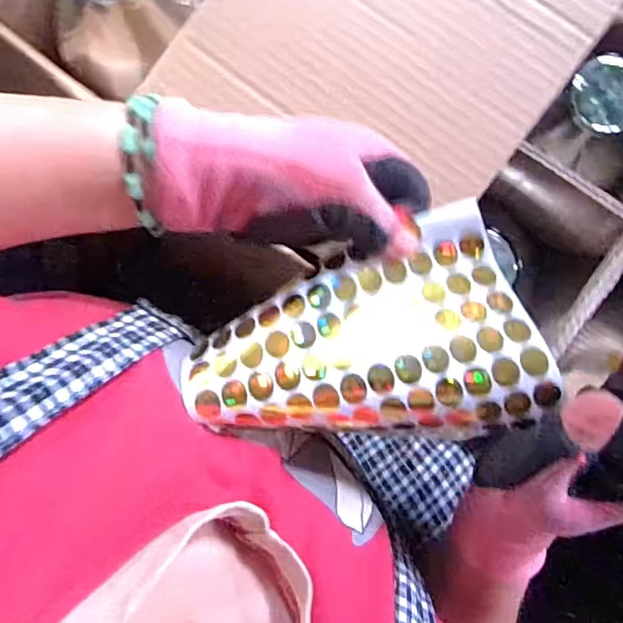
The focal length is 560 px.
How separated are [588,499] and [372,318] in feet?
0.39

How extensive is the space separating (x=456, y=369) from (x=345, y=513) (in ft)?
0.33

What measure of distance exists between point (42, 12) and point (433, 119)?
32.0 cm

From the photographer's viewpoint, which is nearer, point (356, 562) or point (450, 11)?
point (356, 562)

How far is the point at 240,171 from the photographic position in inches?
9.37

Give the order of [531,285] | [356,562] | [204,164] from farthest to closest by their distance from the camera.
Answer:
[531,285], [356,562], [204,164]

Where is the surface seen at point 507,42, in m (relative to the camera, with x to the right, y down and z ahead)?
(0.124, -0.170, 0.355)

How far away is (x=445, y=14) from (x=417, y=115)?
65 mm

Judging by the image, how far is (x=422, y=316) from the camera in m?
0.26

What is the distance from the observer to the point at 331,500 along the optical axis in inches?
11.20

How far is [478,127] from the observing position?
359 millimetres

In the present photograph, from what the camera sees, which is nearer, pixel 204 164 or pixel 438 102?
pixel 204 164

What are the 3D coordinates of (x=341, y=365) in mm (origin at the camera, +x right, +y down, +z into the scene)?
(13, 25, 254)

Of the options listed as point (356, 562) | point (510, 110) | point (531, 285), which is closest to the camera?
point (356, 562)

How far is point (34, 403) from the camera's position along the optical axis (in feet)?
0.63

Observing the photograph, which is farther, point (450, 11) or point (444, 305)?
point (450, 11)

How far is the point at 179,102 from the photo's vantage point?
25.3 centimetres

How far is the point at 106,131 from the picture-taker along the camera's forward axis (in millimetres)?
244

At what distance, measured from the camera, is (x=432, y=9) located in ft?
1.18

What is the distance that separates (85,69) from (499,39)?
0.30m

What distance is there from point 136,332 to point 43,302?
0.06 meters

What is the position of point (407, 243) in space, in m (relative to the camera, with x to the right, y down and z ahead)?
(0.046, -0.033, 0.270)

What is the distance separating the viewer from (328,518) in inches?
10.90
